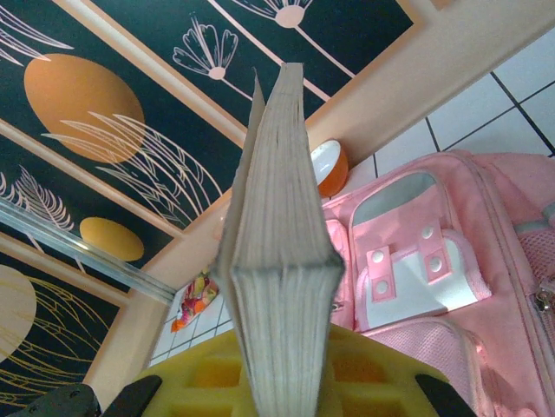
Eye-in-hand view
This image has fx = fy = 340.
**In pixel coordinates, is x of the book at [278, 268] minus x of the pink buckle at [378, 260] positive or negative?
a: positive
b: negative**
b

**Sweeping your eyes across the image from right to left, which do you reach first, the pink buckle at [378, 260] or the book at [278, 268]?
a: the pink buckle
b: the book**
a

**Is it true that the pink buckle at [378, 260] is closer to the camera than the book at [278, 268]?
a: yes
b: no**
b

